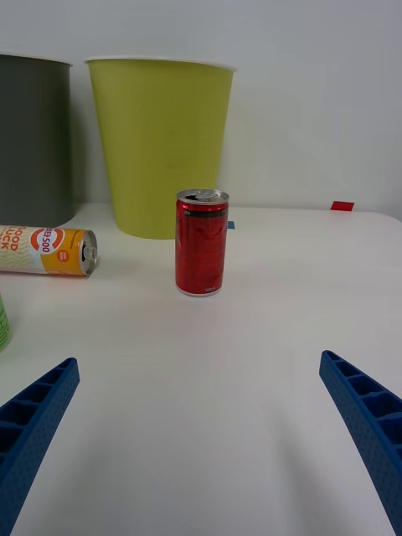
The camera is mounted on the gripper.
<question>Would the centre of the photo get closer to the gray bin at x=35, y=144 if the gray bin at x=35, y=144 were nudged slightly leftward?</question>
<answer>No</answer>
<question>Which would leave less of the scene visible when the robot holds it up to its camera, the light green bin at x=155, y=131 or the red can at x=201, y=224?</question>
<answer>The light green bin</answer>
